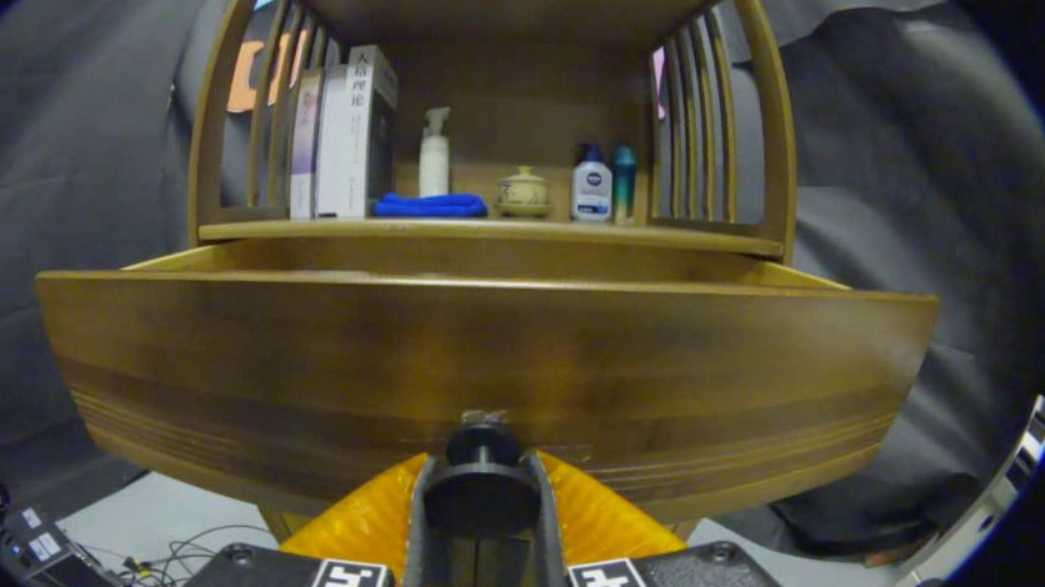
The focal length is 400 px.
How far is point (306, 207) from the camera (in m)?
0.472
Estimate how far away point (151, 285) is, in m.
0.128
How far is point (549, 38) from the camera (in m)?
0.530
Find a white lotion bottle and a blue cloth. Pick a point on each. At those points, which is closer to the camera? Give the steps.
White lotion bottle: pixel (435, 145), depth ≈ 56.7 cm
Blue cloth: pixel (458, 204), depth ≈ 49.2 cm
Depths: 49.2 < 56.7
Closer to the camera: blue cloth
